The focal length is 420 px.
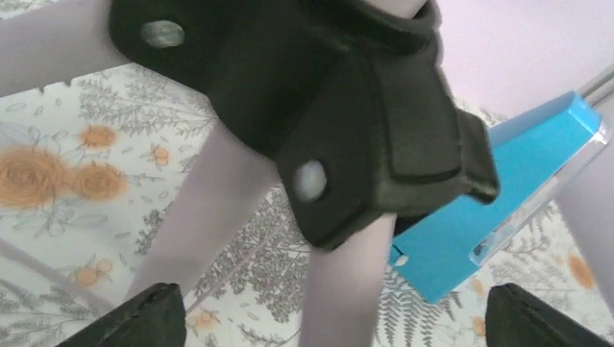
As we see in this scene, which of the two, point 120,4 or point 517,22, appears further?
point 517,22

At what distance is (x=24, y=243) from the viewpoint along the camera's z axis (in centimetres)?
25.4

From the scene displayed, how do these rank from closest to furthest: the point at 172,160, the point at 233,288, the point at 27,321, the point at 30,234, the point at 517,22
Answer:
1. the point at 27,321
2. the point at 30,234
3. the point at 233,288
4. the point at 172,160
5. the point at 517,22

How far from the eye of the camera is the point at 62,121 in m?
0.307

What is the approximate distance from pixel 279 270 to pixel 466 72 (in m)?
0.430

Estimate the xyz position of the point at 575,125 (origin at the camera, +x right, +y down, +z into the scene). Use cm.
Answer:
(17.5, -3.1, 26.0)

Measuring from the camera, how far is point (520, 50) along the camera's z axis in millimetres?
560

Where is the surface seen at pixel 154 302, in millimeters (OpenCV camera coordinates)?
(-30, 26, 86)

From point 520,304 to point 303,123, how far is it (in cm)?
5.4

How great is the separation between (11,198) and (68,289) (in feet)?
0.226

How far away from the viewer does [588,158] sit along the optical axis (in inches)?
10.58

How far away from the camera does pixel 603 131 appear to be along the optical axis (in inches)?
10.29

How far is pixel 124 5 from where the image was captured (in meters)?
0.062

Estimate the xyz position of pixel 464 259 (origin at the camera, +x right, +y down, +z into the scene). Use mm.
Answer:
(131, 71, 341)

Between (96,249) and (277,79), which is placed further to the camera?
(96,249)

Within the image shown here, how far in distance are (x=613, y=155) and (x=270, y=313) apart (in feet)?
1.886

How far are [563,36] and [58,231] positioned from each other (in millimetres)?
620

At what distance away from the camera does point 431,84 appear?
0.064 m

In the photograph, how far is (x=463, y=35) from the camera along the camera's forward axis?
533 mm

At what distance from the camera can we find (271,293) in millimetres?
311

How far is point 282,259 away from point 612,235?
0.518 metres

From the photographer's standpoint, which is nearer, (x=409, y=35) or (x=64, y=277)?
(x=409, y=35)

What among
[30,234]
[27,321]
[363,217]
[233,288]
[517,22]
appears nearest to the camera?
[363,217]
